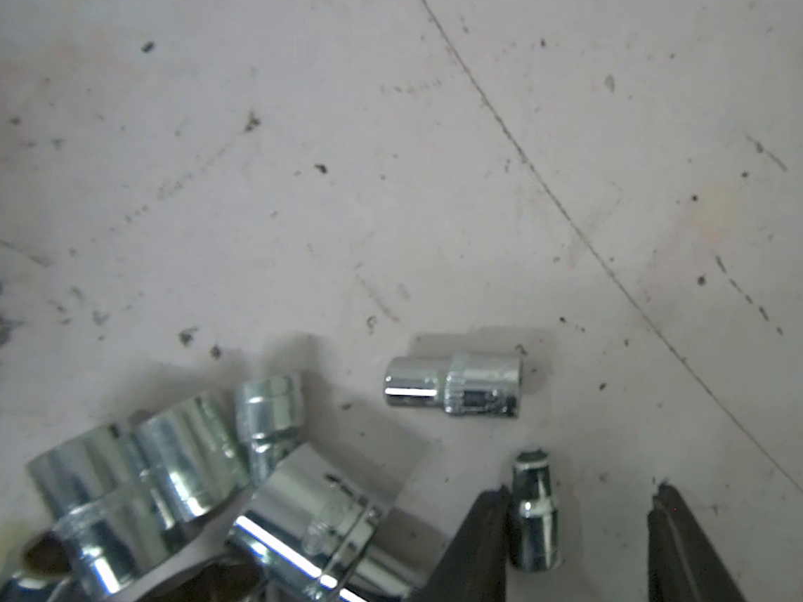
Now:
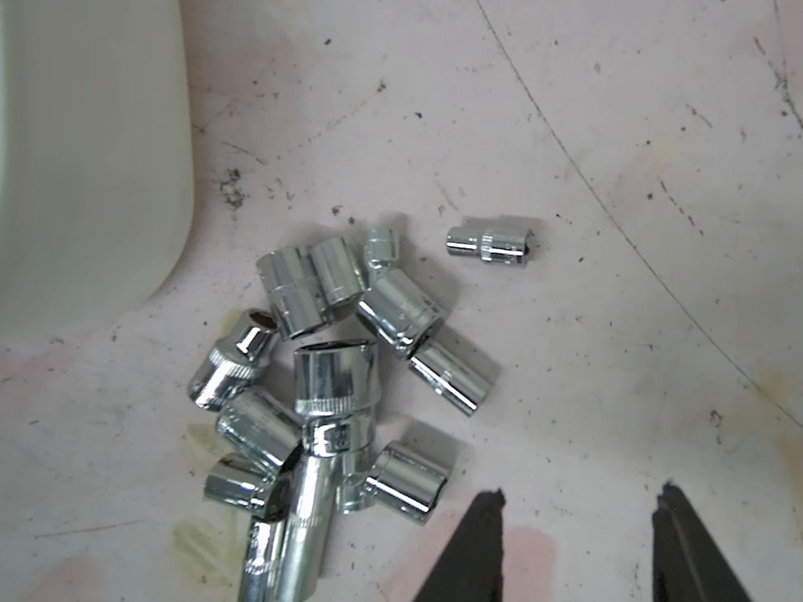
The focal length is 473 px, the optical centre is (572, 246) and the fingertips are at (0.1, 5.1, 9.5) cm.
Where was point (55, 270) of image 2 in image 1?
out of view
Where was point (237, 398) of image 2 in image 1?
out of view
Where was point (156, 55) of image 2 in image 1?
out of view
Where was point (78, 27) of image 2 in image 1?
out of view
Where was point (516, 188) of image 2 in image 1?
[493, 282]
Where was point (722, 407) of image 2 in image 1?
out of view
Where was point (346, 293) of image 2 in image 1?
[212, 498]
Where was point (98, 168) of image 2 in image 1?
out of view
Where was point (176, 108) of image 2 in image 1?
out of view
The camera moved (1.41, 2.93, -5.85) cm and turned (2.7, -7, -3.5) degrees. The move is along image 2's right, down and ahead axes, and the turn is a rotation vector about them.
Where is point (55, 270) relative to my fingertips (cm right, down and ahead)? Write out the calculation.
In image 1: out of view, so can't triangulate
Estimated depth ≈ 11.1 cm
Right of the camera = (x − centre x) × depth ÷ focal length = (55 − 572) × 11.1 ÷ 473 = -12.1 cm
Down from the camera = (y − centre y) × depth ÷ focal length = (270 − 246) × 11.1 ÷ 473 = 0.6 cm
From the fingertips = (right, down, depth) − fingertips = (-12.1, 0.6, 11.1) − (0.1, 5.1, 9.5) = (-12.2, -4.5, 1.6) cm
Between the fingers? no
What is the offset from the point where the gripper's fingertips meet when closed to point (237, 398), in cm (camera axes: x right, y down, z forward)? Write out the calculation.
In image 1: out of view, so can't triangulate
Estimated depth ≈ 14.9 cm
Right of the camera ≈ -10.6 cm
Down from the camera ≈ 4.5 cm
From the fingertips = (right, down, depth) − fingertips = (-10.6, 4.5, 14.9) − (0.1, 5.1, 9.5) = (-10.7, -0.6, 5.4) cm
Between the fingers? no
